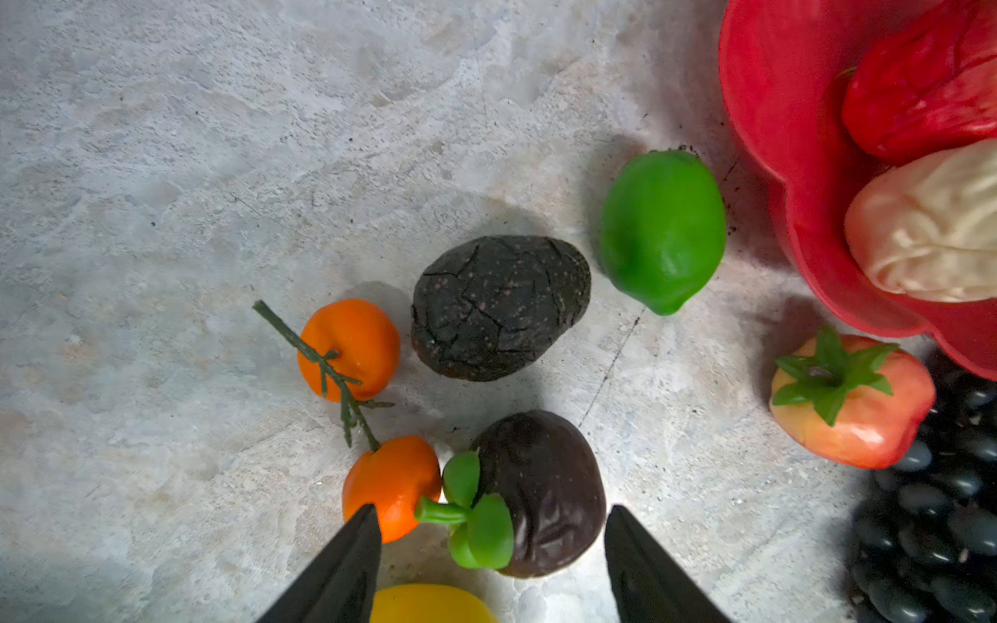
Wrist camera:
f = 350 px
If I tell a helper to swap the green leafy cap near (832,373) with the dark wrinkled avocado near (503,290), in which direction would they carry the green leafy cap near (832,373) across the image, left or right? left
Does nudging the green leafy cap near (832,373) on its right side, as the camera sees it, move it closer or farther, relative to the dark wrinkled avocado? closer
